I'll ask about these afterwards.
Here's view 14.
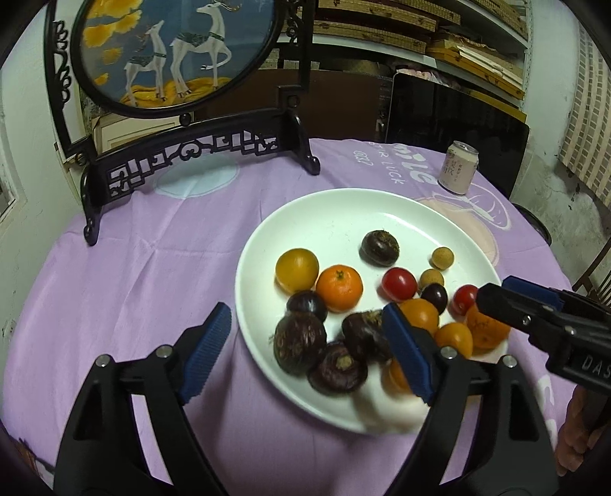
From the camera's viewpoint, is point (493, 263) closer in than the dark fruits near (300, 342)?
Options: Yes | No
No

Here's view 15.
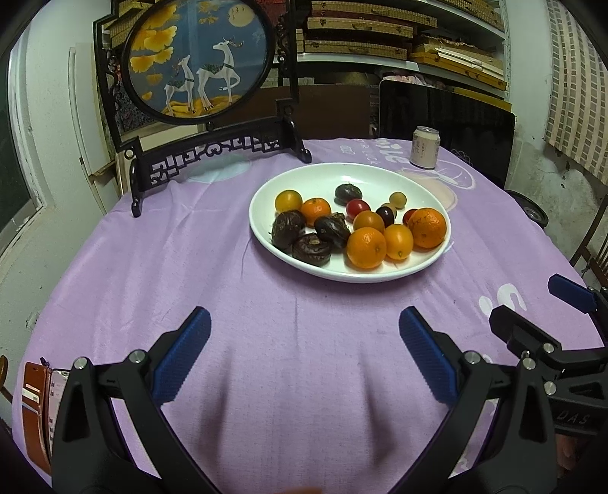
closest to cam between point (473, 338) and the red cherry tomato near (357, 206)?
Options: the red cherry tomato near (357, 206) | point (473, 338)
point (473, 338)

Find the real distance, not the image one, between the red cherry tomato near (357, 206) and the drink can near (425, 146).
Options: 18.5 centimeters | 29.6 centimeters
29.6 centimeters

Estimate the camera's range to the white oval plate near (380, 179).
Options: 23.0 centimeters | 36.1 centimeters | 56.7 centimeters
36.1 centimeters

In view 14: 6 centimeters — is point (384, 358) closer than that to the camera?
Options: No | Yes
No

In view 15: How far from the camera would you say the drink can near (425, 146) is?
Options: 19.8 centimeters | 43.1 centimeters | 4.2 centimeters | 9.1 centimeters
43.1 centimeters

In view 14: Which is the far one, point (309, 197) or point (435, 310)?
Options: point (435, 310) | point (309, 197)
point (309, 197)

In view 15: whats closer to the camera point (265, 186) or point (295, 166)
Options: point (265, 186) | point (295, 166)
point (265, 186)

